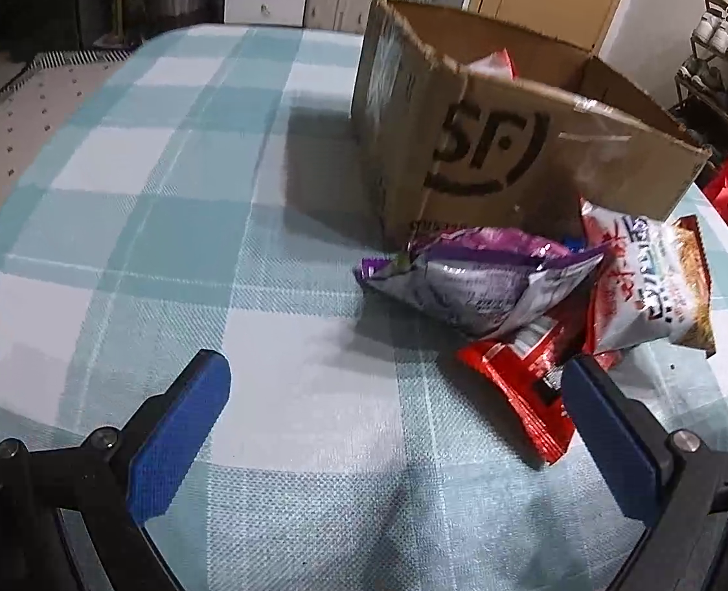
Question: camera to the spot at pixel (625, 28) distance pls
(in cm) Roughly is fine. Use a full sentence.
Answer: The camera is separated from the spot at pixel (625, 28) by 220 cm.

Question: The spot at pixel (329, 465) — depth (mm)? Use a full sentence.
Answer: Relative to the camera, the spot at pixel (329, 465) sits at a depth of 173 mm.

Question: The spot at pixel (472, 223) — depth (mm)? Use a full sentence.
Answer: The spot at pixel (472, 223) appears at a camera distance of 237 mm.

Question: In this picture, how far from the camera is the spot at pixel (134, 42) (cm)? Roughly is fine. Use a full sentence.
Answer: In this image, the depth of the spot at pixel (134, 42) is roughly 156 cm.

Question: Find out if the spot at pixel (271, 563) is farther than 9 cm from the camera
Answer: Yes.

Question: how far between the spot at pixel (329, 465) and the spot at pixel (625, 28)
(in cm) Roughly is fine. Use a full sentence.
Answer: The real-world distance between the spot at pixel (329, 465) and the spot at pixel (625, 28) is approximately 370 cm.

